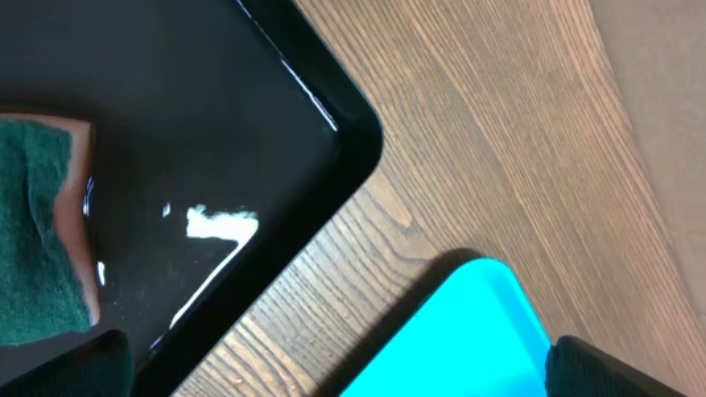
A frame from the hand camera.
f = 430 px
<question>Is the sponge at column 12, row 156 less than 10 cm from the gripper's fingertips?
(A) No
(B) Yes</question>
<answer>(A) No</answer>
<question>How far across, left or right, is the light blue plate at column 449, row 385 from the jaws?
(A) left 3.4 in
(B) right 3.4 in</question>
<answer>(B) right 3.4 in</answer>
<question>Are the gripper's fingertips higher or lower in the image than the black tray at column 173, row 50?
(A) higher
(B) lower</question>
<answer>(B) lower</answer>
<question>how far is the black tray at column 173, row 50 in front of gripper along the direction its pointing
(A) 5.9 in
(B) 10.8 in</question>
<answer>(A) 5.9 in</answer>
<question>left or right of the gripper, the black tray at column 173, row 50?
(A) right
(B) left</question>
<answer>(B) left</answer>
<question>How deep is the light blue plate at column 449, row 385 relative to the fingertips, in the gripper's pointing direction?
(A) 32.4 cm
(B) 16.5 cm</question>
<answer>(B) 16.5 cm</answer>
